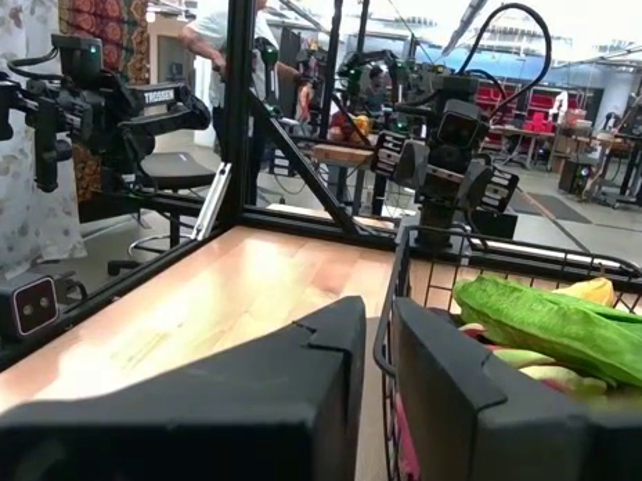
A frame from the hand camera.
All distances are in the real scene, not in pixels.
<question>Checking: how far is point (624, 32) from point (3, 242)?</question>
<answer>around 216.4 inches</answer>
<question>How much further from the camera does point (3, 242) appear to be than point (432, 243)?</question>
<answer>around 52.2 inches</answer>
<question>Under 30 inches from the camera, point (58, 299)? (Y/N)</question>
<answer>Y</answer>
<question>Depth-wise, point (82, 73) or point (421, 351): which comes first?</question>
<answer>point (421, 351)</answer>
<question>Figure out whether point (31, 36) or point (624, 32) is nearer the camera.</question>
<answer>point (31, 36)</answer>
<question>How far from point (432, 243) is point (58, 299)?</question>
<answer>around 21.7 inches</answer>
